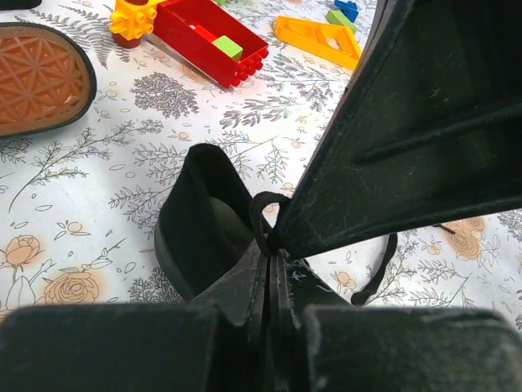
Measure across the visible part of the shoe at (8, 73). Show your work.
Actual span ≈ 6.5 cm
Endpoints: (4, 23), (15, 134)
Apparent span = √((15 − 4)² + (134 − 23)²) = 112 px
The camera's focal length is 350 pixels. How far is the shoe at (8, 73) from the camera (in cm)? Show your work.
Depth = focal length × actual span ÷ apparent span = 350 × 6.5 ÷ 112 = 20.3 cm
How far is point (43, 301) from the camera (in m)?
0.19
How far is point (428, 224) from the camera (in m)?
0.10
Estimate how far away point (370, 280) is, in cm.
27.5
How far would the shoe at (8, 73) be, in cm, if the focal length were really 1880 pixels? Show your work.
Depth = focal length × actual span ÷ apparent span = 1880 × 6.5 ÷ 112 = 109.1 cm
